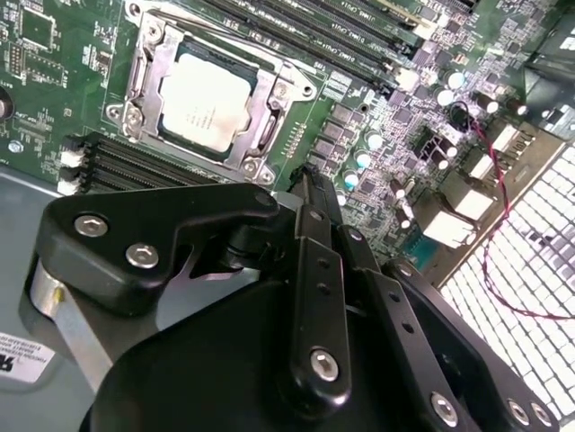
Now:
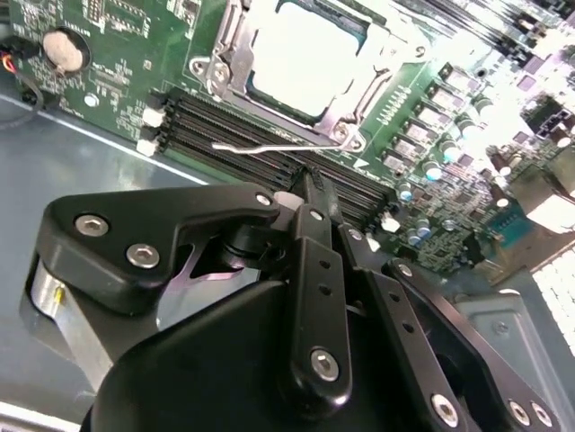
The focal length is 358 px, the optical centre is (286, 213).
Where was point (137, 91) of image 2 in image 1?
[60, 136]
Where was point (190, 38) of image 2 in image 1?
[105, 87]
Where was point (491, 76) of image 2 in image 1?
[373, 110]
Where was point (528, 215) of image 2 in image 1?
[424, 232]
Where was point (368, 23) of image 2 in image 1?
[257, 69]
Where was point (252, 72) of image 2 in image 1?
[162, 114]
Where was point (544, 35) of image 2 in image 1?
[399, 73]
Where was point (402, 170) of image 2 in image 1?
hidden
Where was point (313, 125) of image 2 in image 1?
[222, 161]
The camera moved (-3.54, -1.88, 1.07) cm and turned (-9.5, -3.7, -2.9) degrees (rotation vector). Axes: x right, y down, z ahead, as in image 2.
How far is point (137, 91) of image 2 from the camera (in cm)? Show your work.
Same point in image 1: (60, 136)
Lens distortion: small
With the camera's turn undone = (60, 136) rotated by (9.5, 3.7, 2.9) degrees = (86, 64)
Shift in x = 86 - 137 = -51 px
Pixels from centre = 86 - 286 = -200 px
Depth = (focal length · move right - pixels from centre · move ahead) / shift = (358 · (-3.54) - (-200) · 1.07) / (-51) = (-1267.32 - (-214)) / (-51) = -1053.32 / (-51) = 20.7 cm
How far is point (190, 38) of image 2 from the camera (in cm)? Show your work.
Same point in image 1: (105, 87)
Lens distortion: small
With the camera's turn undone = (105, 87) rotated by (9.5, 3.7, 2.9) degrees = (129, 12)
Shift in x = 129 - 190 = -61 px
Pixels from centre = 129 - 286 = -157 px
Depth = (focal length · move right - pixels from centre · move ahead) / shift = (358 · (-3.54) - (-157) · 1.07) / (-61) = (-1267.32 - (-167.99)) / (-61) = -1099.33 / (-61) = 18.0 cm
